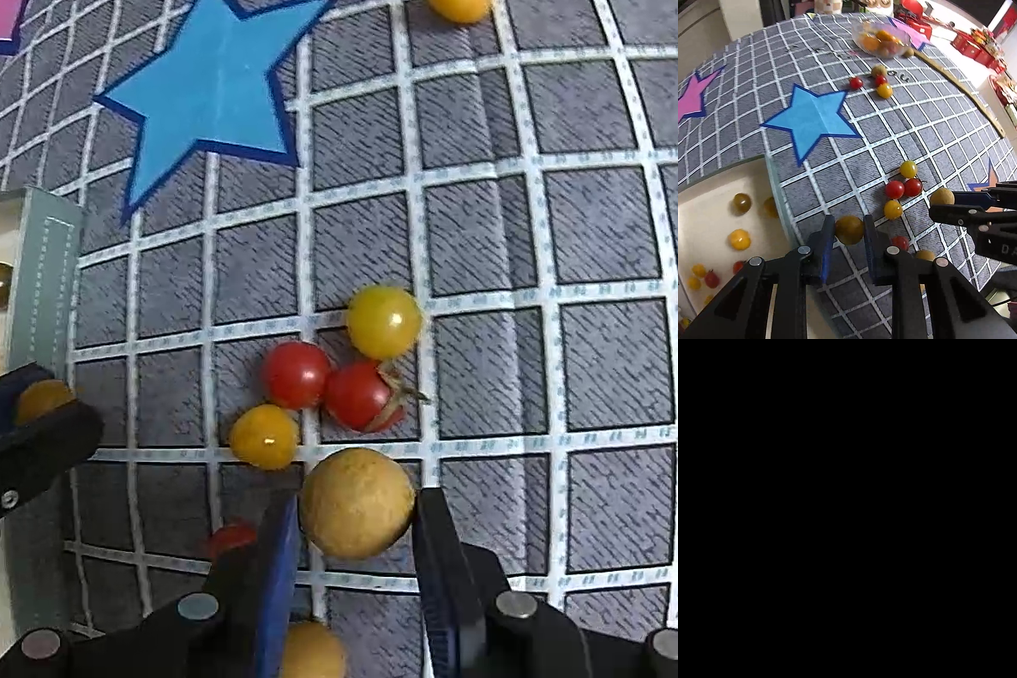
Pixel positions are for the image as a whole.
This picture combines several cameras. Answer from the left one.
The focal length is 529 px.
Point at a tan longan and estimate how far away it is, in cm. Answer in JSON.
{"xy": [358, 503], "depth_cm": 11.0}
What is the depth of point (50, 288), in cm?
20.0
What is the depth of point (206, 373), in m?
0.186
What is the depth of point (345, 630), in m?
0.163
